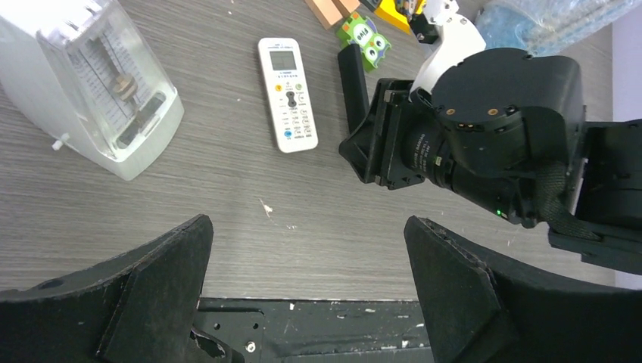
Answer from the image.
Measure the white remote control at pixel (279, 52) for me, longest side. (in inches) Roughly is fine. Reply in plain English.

Looks like 5 inches.

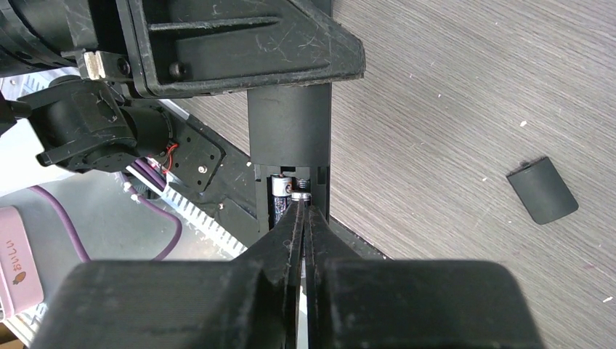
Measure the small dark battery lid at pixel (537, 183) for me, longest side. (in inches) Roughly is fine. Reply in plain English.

Looks like 2 inches.

